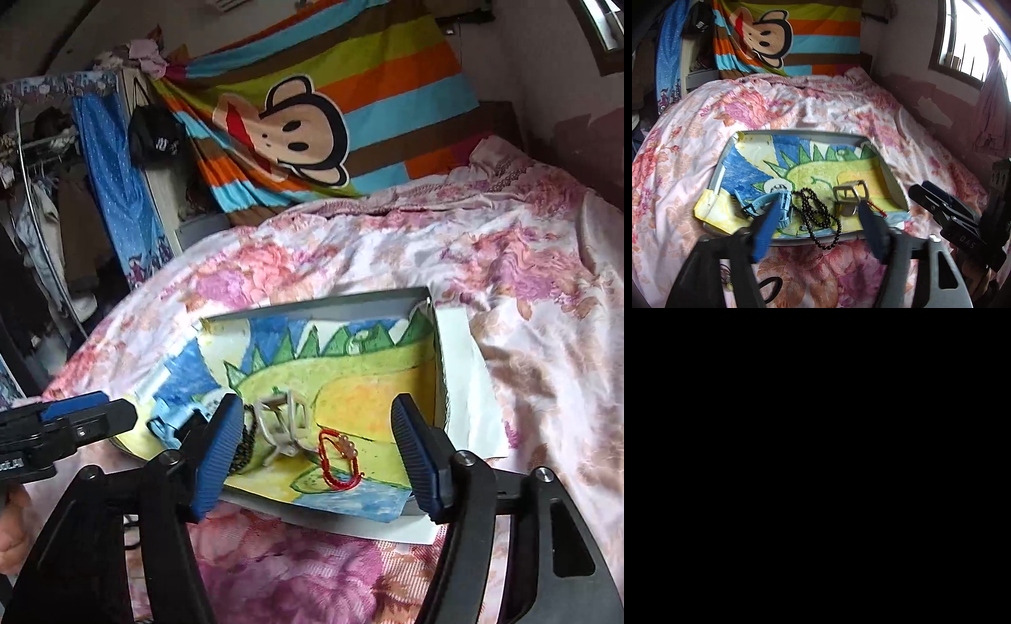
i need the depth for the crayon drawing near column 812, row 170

Looks like 30.4 centimeters.

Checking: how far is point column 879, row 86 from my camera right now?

About 111.8 centimeters.

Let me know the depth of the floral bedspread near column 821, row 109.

It's about 63.1 centimeters away.

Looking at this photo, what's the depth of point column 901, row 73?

Maybe 101.8 centimeters.

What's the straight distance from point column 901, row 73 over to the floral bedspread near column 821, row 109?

Close to 105.2 centimeters.

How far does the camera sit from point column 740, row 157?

29.3 centimeters from the camera.

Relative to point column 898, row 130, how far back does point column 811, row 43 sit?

About 36.9 centimeters.

